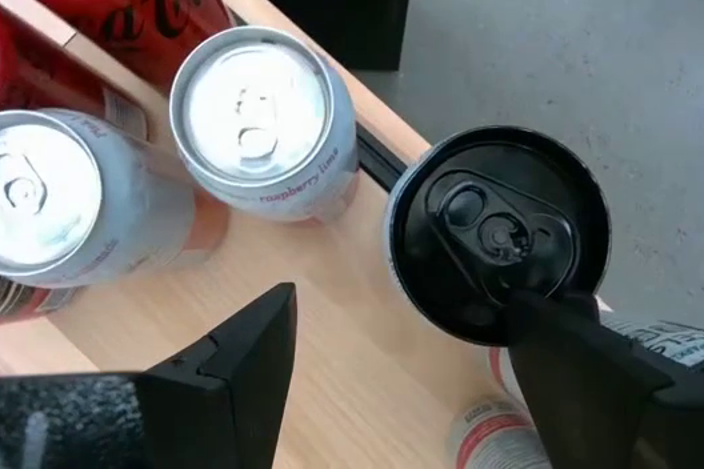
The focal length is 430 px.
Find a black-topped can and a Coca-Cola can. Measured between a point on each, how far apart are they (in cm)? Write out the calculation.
Black-topped can: at (498, 215), depth ≈ 11.2 cm
Coca-Cola can: at (492, 441), depth ≈ 20.1 cm
Gap across the image ≈ 10.6 cm
Depth gap = 20.1 − 11.2 = 8.9 cm
Straight-line distance = √(gap across the image² + depth gap²) = √(10.6² + 8.9²) = 13.8 cm
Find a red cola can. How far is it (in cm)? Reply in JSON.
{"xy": [148, 24], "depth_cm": 17.5}
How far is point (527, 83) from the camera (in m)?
1.14
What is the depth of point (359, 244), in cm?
25.4
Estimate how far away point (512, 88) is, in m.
1.14
